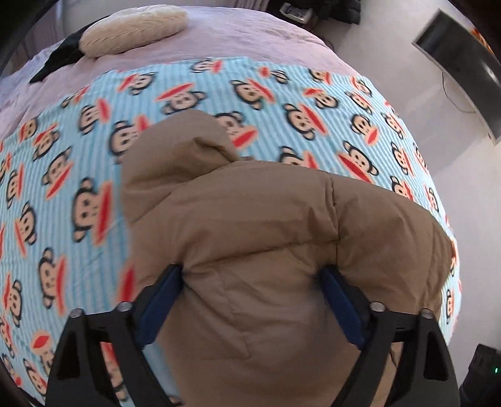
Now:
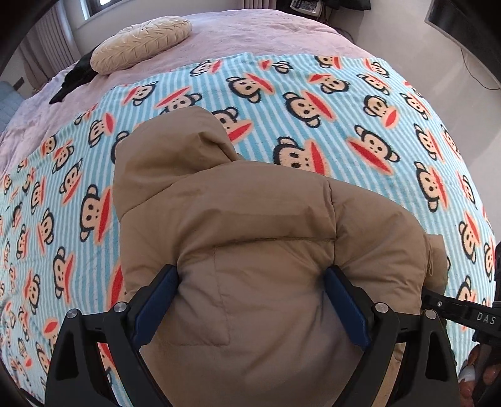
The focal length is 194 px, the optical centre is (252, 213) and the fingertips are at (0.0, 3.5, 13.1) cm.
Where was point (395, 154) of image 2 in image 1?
[375, 168]
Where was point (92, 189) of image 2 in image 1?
[87, 183]
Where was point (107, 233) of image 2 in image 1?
[110, 232]
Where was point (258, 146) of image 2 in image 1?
[263, 153]
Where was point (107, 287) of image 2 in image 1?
[114, 294]
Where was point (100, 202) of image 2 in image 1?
[97, 197]
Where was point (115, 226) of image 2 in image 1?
[120, 225]
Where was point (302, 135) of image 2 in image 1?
[300, 146]
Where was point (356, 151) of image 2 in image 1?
[344, 164]
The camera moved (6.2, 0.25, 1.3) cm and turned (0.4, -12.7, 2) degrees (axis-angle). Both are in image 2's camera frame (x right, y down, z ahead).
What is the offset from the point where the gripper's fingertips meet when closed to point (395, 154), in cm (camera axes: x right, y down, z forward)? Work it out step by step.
Match in image 1: (375, 168)
Lens distortion: too large to triangulate
Estimated depth ≈ 22.5 cm
Right of the camera ≈ 21.7 cm
Down from the camera ≈ -9.0 cm
Offset = (right, down, depth) - fingertips = (21.7, -9.0, 22.5) - (0.0, 3.5, 13.1) = (21.7, -12.5, 9.4) cm
Between the fingers? no
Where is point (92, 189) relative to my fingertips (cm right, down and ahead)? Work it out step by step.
Match in image 1: (87, 183)
Lens distortion: too large to triangulate
Estimated depth ≈ 20.3 cm
Right of the camera ≈ -22.7 cm
Down from the camera ≈ -3.4 cm
Offset = (right, down, depth) - fingertips = (-22.7, -3.4, 20.3) - (0.0, 3.5, 13.1) = (-22.7, -6.9, 7.2) cm
Between the fingers? no
